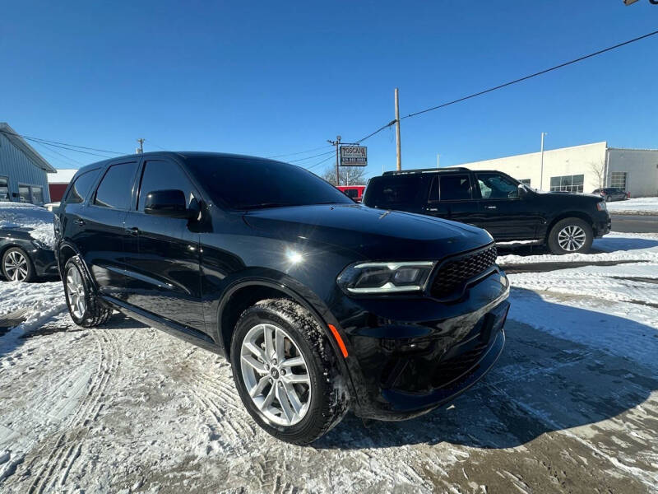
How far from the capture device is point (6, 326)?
13.0 feet

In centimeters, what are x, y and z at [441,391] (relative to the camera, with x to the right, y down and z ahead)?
(57, 74, 178)

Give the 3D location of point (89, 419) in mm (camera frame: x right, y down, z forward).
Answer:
(-1543, 1109, 2248)

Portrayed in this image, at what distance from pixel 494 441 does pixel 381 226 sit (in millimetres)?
1371

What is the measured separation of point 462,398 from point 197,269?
200 centimetres

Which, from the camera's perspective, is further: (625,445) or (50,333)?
(50,333)

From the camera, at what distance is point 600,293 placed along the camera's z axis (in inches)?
180

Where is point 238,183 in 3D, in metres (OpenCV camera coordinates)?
(-0.71, -0.50, 2.75)

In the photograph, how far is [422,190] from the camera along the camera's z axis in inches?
291

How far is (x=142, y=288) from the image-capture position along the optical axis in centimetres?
290

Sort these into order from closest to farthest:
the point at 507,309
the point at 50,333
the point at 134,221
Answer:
1. the point at 507,309
2. the point at 134,221
3. the point at 50,333

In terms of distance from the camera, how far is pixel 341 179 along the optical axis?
65.8 m

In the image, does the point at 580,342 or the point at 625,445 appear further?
the point at 580,342

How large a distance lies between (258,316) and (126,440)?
1.08 metres

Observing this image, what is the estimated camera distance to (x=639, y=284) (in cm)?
494

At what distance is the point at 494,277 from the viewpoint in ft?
7.49

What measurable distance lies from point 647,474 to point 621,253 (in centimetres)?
741

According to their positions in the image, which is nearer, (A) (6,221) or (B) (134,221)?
(B) (134,221)

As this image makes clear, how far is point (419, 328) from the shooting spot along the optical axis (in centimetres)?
167

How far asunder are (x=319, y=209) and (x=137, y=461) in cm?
184

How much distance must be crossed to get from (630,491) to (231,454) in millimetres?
1956

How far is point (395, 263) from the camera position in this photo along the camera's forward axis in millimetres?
1772

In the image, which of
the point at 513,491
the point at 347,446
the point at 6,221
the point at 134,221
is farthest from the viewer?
the point at 6,221
